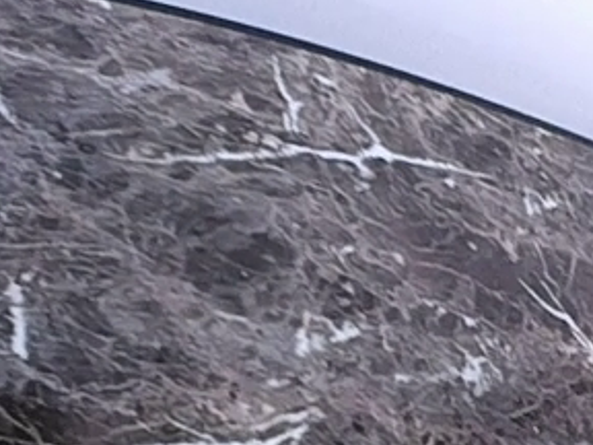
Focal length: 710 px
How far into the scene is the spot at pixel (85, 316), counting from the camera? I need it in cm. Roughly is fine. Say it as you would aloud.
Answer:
Thirty-three centimetres.
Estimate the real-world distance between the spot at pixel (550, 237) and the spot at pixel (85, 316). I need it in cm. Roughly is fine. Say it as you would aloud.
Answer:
Thirty-six centimetres.
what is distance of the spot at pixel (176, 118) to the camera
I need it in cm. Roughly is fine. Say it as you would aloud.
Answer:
Forty-two centimetres.
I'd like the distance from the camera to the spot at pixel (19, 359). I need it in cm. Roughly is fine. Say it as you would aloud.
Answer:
Thirty centimetres.
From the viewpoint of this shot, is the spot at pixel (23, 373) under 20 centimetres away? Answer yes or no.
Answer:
No.
